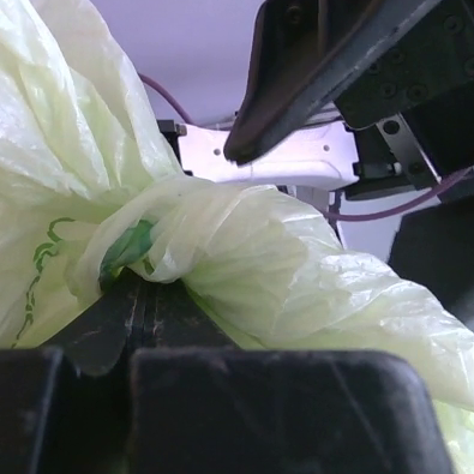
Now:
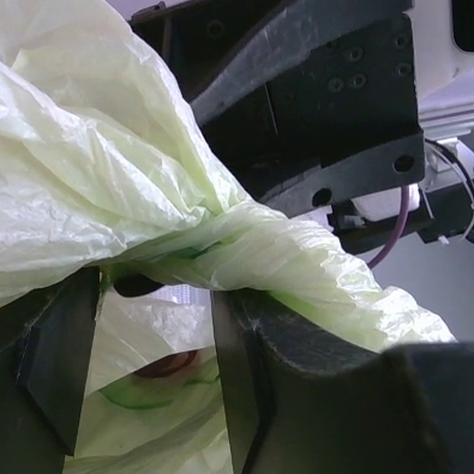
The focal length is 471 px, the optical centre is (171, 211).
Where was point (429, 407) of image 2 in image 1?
on the gripper
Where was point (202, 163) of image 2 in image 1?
moved
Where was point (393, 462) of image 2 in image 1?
on the gripper
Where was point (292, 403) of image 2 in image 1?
on the gripper
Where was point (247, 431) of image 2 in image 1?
on the gripper
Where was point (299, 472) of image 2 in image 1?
on the gripper
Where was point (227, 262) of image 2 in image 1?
moved
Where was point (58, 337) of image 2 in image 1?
on the gripper
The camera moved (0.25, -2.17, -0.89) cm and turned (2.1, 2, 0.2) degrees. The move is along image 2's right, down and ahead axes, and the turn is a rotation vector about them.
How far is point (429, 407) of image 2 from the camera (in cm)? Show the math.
Same point in image 1: it moves with the camera, so can't triangulate
Depth by eye ~ 3.4 cm
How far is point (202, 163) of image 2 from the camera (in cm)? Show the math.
Same point in image 1: it moved, so can't triangulate
Depth by eye ~ 11.2 cm
